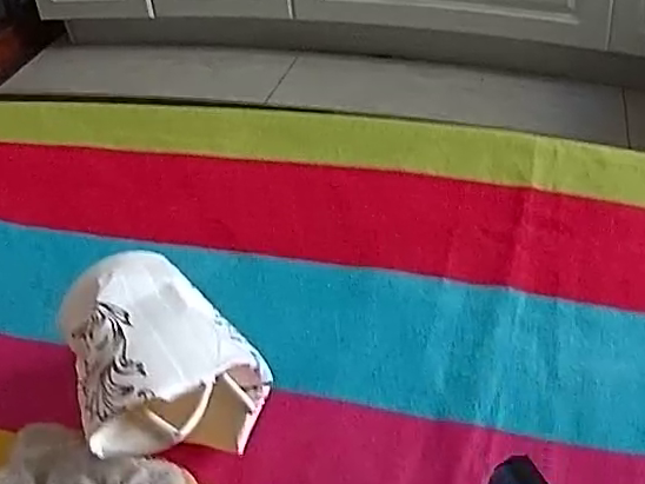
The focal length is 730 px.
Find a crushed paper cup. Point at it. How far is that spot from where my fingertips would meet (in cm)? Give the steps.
Where the fingertips would meet: pixel (231, 480), depth ≈ 12.9 cm
Crushed paper cup: pixel (165, 371), depth ≈ 19.4 cm
Ahead = object depth − fingertip depth = 19.4 − 12.9 = 6.5 cm
Right of the fingertips ≈ -1.7 cm
Down from the fingertips ≈ -1.2 cm
Total distance = √(ahead² + right² + down²) = √(6.5² + (-1.7)² + (-1.2)²) = 6.8 cm
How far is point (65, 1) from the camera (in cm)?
187.8
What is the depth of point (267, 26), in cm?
171.3
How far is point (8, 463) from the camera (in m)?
0.21
